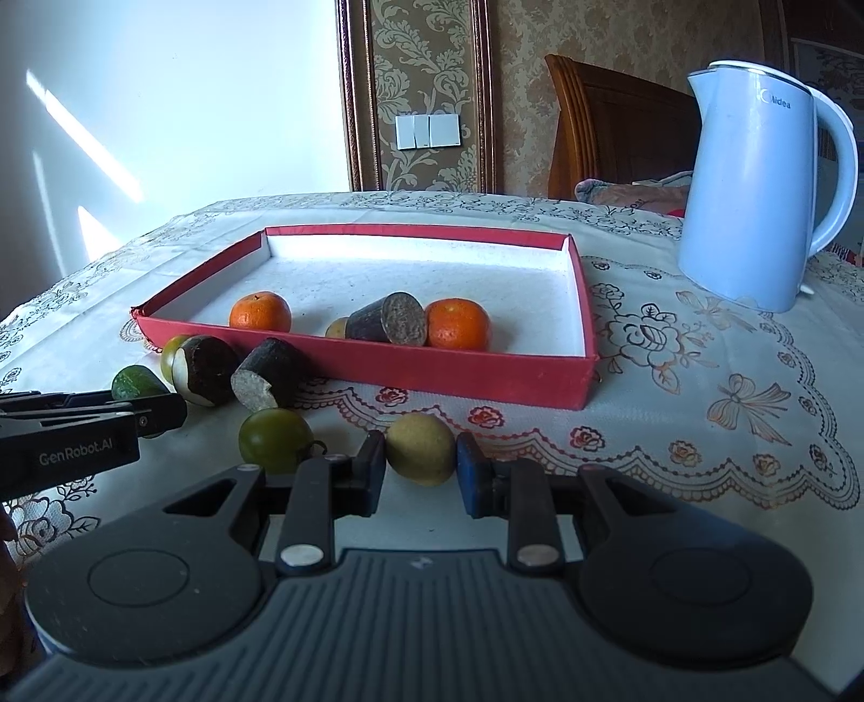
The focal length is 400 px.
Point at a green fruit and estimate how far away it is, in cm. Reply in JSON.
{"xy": [421, 444], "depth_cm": 13.3}
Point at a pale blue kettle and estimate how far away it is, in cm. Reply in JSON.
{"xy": [748, 235], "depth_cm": 26.7}
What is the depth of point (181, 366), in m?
0.201
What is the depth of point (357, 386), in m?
0.228
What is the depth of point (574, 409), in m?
0.199
